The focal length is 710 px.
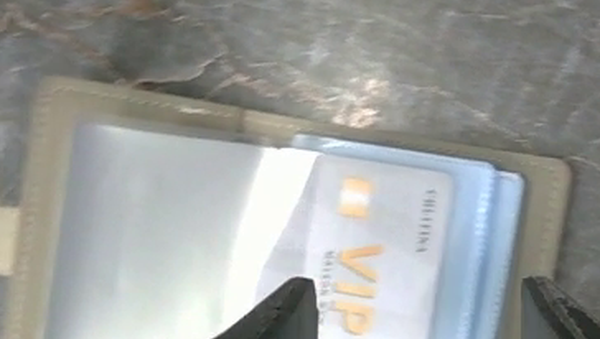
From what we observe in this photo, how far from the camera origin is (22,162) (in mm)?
260

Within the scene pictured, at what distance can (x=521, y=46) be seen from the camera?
0.203 meters

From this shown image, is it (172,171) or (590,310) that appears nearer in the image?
(590,310)

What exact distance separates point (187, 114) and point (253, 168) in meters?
0.034

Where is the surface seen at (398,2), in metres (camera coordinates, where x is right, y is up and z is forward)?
(0.030, 0.050, 0.216)

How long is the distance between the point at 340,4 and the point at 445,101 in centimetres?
4.5

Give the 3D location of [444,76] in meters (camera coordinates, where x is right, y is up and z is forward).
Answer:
(0.043, 0.028, 0.210)

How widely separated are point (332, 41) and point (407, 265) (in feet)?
0.239

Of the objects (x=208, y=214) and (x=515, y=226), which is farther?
(x=208, y=214)

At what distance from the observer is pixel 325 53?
0.734ft

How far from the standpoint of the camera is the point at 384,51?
0.712ft

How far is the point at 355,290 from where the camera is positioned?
0.208 metres

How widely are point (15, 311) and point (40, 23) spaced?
0.320 feet

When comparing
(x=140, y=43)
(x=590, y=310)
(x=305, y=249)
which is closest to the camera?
(x=590, y=310)

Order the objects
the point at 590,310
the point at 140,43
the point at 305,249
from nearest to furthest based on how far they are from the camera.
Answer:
the point at 590,310 → the point at 305,249 → the point at 140,43

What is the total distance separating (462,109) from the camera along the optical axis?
20.8cm

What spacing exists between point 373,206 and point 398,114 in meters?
0.030

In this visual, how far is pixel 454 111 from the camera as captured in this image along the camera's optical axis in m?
0.209

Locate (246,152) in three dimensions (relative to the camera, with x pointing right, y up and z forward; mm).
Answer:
(-15, 5, 222)

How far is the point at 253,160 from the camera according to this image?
220 millimetres

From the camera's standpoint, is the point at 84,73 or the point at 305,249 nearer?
the point at 305,249

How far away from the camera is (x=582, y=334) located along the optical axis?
0.327 ft

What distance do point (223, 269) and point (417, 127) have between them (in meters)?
0.073
